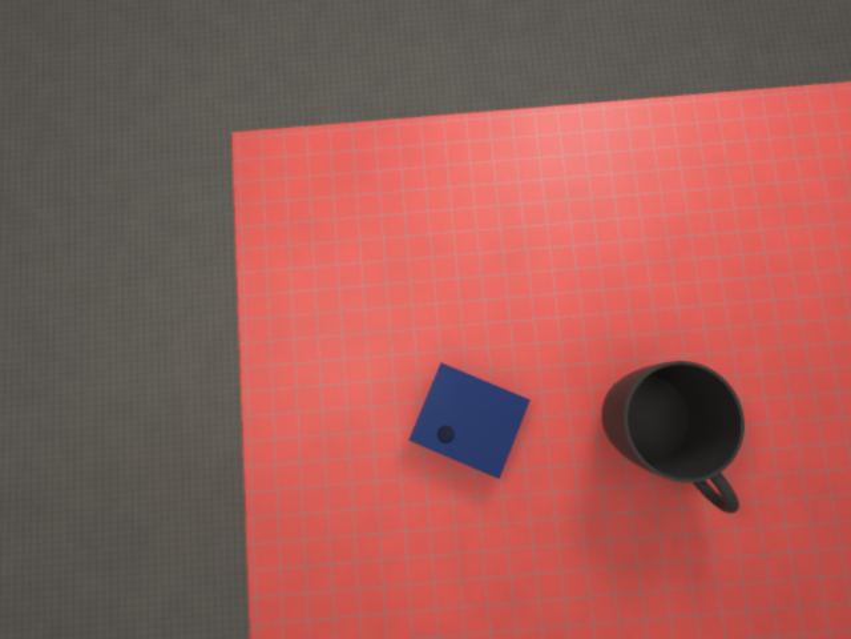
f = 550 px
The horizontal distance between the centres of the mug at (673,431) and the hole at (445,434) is 7.1in.
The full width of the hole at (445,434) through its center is 0.6in.
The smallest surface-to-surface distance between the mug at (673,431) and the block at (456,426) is 2.5in.
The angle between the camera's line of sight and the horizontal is 82°.
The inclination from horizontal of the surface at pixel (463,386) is 0°.
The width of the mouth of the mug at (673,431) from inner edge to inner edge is 3.4in.
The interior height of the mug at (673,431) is 2.9in.
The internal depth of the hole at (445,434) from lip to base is 0.5in.
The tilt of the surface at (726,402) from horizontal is 89°.
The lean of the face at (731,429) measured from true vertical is 1°.
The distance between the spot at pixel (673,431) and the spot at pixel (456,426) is 7.7in.
